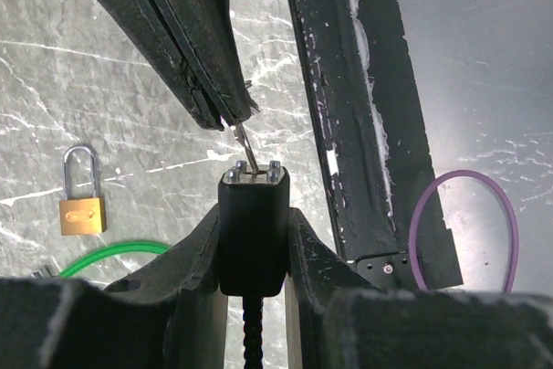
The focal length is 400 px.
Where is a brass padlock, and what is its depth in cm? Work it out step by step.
Pixel: (81, 212)
Endpoints: (78, 145), (83, 233)
Size in the image = √((83 - 78)² + (233 - 145)²) = 88 px
Actual size ≈ 11.5 cm
Distance from the camera = focal length · actual size / size in the image = 400 · 11.5 / 88 = 52.3 cm
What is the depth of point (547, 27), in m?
0.442
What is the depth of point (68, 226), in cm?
50.2
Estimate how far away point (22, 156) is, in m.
0.524
